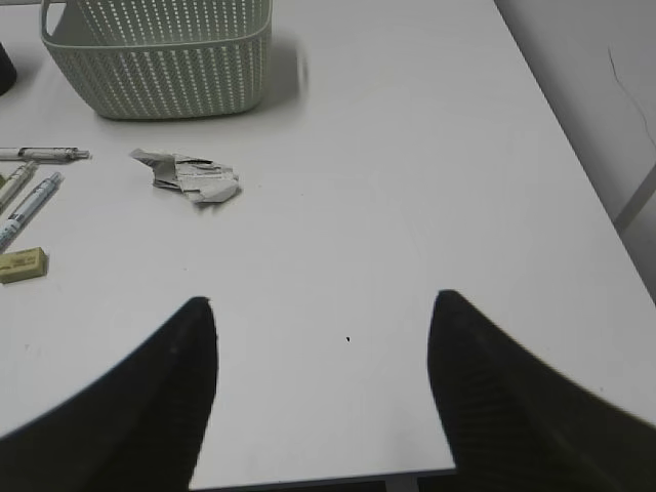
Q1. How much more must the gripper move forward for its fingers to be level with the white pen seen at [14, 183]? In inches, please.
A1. around 13.0 in

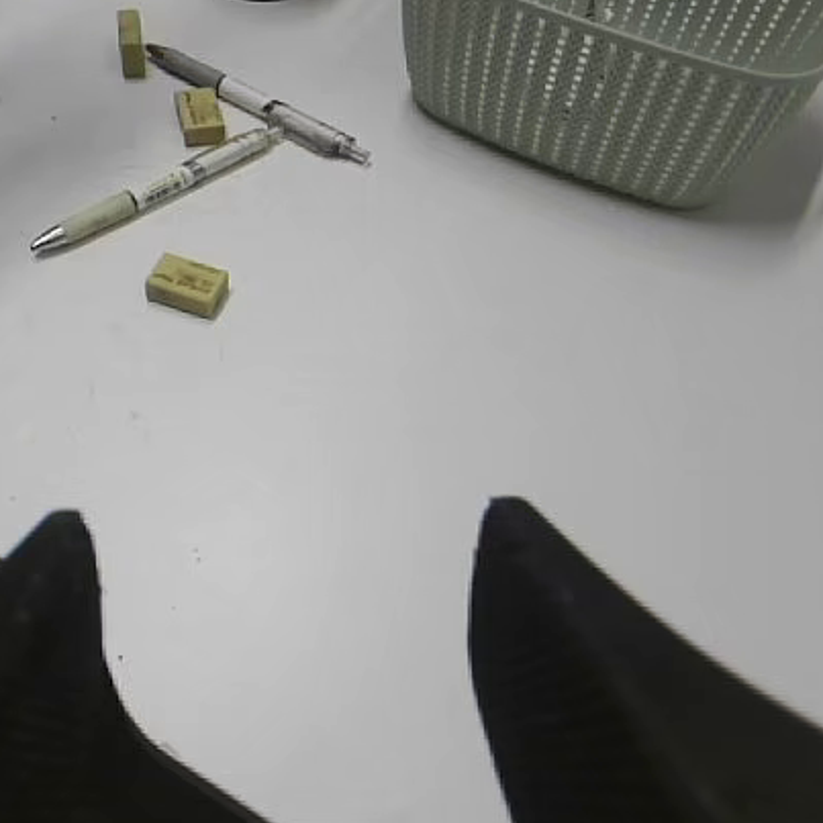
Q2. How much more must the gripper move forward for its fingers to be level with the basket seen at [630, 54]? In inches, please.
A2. around 13.8 in

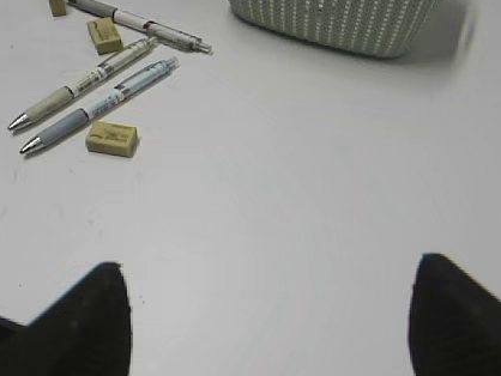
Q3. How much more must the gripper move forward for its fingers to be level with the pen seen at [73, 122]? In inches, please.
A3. around 12.6 in

